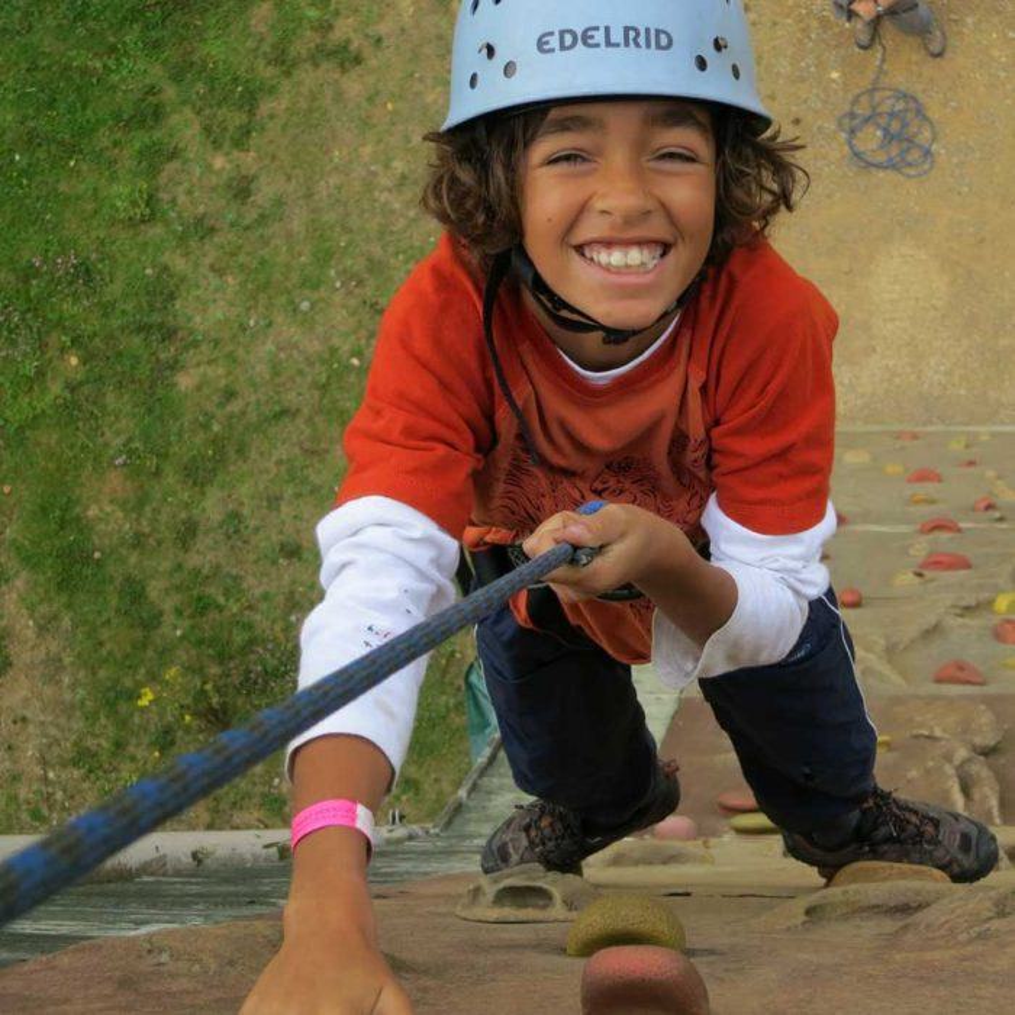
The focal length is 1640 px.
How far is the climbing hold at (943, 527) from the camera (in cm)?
605.9
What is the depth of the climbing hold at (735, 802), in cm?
430.5
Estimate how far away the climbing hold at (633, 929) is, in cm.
203.5
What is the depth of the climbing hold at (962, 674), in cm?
491.0
